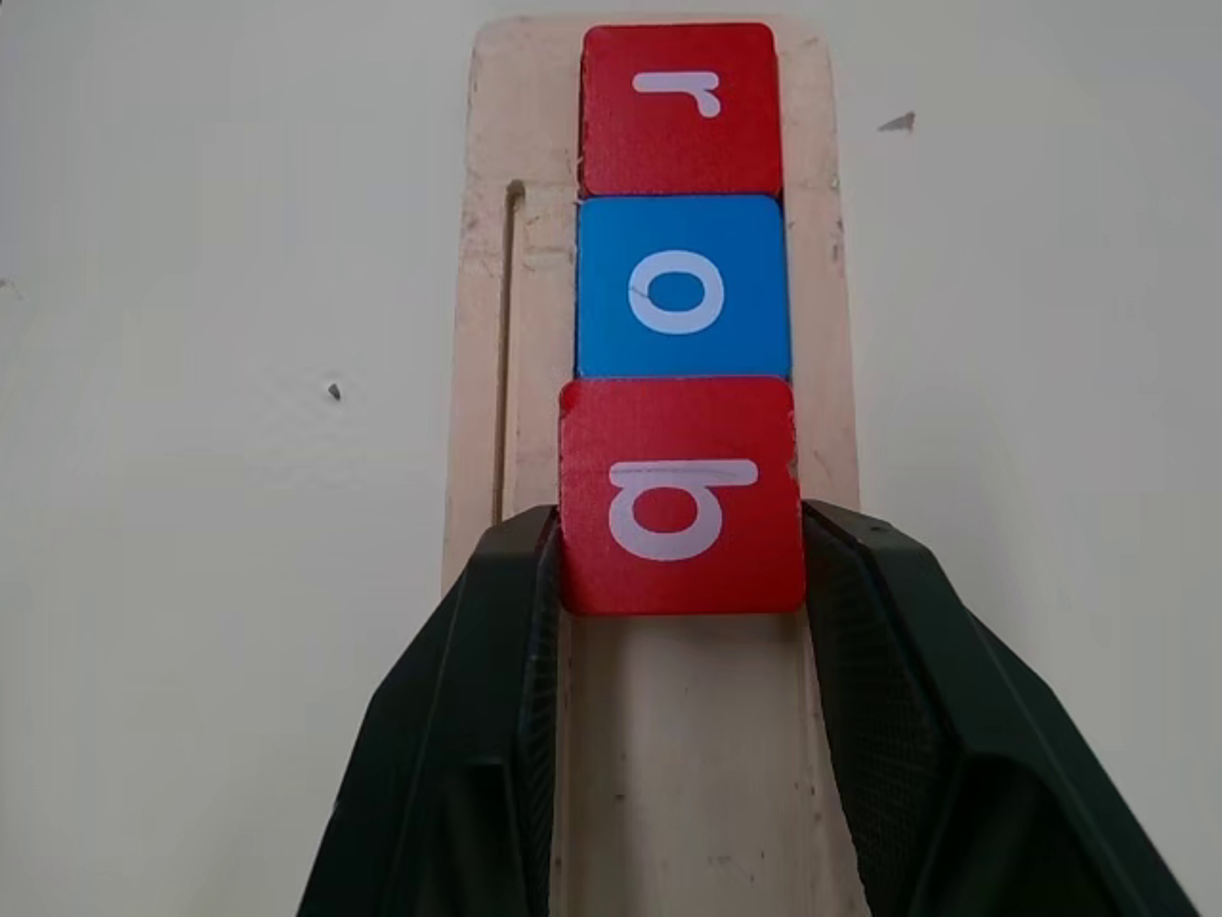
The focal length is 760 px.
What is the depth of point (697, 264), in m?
0.106
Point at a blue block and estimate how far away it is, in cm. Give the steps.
Pixel: (655, 256)
Edge pixels: (577, 286), (785, 286)
Size in pixels = 785 - 577 = 208 px
Real size ~ 2.9 cm
Depth = focal length * real size / size in pixels = 760 * 2.9 / 208 = 10.6 cm
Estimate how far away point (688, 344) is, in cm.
10.4
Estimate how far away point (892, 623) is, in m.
0.069
